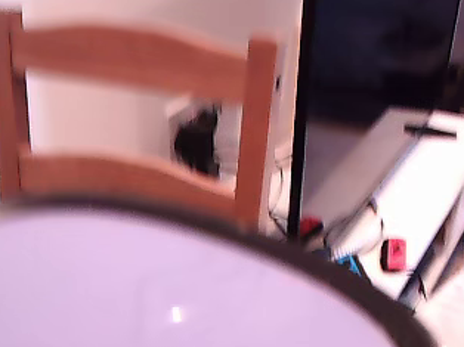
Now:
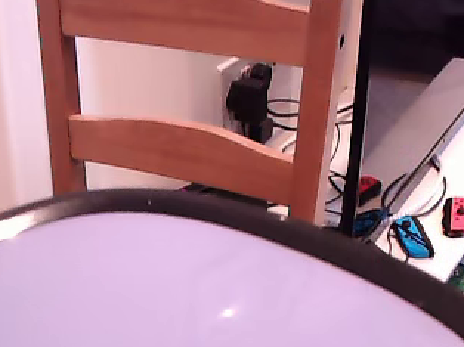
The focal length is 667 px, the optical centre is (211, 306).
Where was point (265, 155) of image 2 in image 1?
[210, 191]
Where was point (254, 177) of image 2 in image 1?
[199, 209]
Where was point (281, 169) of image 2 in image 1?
[224, 203]
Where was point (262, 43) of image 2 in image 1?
[204, 84]
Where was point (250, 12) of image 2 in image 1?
[192, 56]
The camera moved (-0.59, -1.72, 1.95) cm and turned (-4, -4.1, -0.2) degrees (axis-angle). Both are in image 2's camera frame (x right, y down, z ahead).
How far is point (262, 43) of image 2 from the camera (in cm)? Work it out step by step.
In image 1: (204, 84)
Lens distortion: small
Without the rotation = (204, 84) rotated by (4, 4.1, 0.2) degrees = (253, 31)
Parallax in y = 31 − 43 = -12 px
Pixels from centre = 31 − 306 = -275 px
Depth = (focal length × move down − pixels from centre × move ahead) / parallax = (667 × (-1.72) − (-275) × 1.95) / (-12) = (-1147.24 − (-536.25)) / (-12) = -610.99 / (-12) = 50.9 cm
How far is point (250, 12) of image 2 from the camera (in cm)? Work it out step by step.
In image 1: (192, 56)
Lens distortion: small
Without the rotation = (192, 56) rotated by (4, 4.1, 0.2) degrees = (241, 1)
Parallax in y = 1 − 12 = -11 px
Pixels from centre = 1 − 306 = -305 px
Depth = (focal length × move down − pixels from centre × move ahead) / parallax = (667 × (-1.72) − (-305) × 1.95) / (-11) = (-1147.24 − (-594.75)) / (-11) = -552.49 / (-11) = 50.2 cm
